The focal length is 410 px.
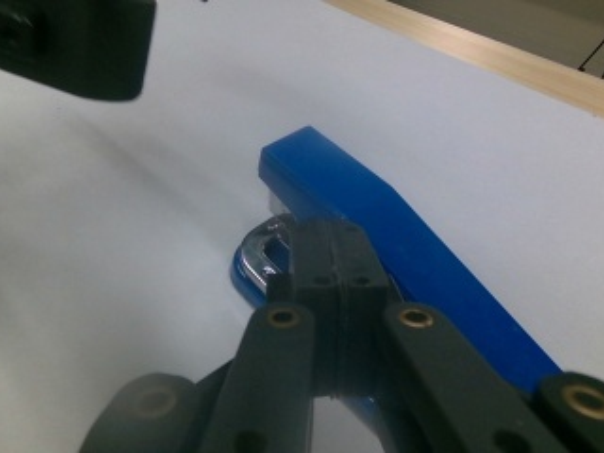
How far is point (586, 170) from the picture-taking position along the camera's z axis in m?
0.226

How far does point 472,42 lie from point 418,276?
340 millimetres

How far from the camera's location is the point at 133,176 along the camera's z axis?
21.0 cm

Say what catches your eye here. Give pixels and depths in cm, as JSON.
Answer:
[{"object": "stapler", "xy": [436, 255], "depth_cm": 12.0}]

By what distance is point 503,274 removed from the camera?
17.8 centimetres

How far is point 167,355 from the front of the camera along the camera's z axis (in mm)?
148

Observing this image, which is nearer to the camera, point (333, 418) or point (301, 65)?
point (333, 418)

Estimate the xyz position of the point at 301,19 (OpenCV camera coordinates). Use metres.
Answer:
(-0.001, -0.176, 0.348)

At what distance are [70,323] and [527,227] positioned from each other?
0.203 meters

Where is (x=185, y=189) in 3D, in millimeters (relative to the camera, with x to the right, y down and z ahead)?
(-59, -19, 205)

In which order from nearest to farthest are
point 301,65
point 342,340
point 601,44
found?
point 342,340 < point 301,65 < point 601,44

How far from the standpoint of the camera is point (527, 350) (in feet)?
0.354

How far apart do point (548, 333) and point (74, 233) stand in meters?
0.204

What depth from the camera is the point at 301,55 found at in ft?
0.996

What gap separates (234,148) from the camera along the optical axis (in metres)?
0.229

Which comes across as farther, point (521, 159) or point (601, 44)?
point (601, 44)

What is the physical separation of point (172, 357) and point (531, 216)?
0.175 m

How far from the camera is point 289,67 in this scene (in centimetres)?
29.2
